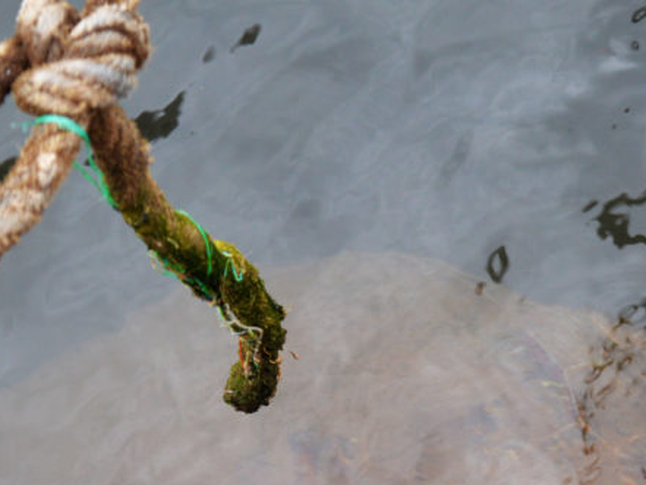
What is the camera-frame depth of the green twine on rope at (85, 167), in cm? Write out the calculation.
Edges: (35, 117), (117, 207)
Real span parallel to the image plane ≈ 7.2 cm
Span in pixels = √((117 − 35)² + (207 − 117)²) = 122 px
Focal length ≈ 2400 px
Distance from the camera = focal length × real span ÷ span in pixels = 2400 × 7.2 ÷ 122 = 141.6 cm
